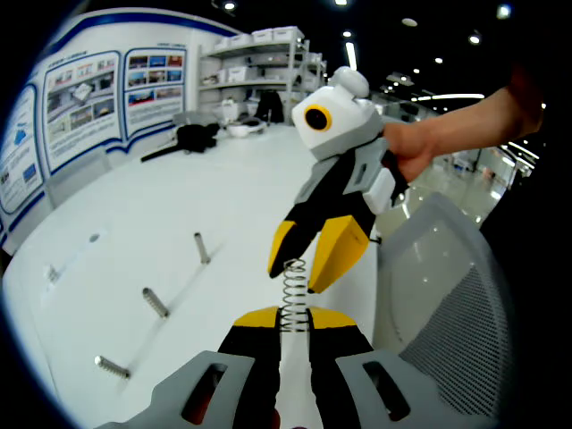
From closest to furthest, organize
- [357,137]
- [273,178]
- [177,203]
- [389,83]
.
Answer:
[357,137] < [177,203] < [273,178] < [389,83]

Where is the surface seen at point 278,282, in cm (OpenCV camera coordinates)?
(-1.6, 9.4, 26.8)

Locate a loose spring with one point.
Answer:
[292,291]

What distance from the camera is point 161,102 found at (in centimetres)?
160.5

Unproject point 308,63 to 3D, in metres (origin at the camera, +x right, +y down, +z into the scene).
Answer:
(0.313, -2.514, 2.288)

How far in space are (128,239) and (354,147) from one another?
0.439 metres

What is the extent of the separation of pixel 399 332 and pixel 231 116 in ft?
8.531

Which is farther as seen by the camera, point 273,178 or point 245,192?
point 273,178

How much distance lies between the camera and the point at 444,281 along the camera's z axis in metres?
0.186

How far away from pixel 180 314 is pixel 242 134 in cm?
101.6

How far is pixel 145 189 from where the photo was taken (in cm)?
47.6

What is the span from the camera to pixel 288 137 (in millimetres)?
1108

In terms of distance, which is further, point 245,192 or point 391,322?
point 245,192

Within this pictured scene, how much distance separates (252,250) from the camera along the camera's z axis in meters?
0.317

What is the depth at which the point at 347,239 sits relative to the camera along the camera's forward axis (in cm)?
11.2

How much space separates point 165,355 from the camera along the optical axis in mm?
149

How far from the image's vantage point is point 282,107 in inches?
78.51

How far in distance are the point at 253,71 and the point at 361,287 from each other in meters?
2.979

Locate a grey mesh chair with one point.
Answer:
[448, 295]
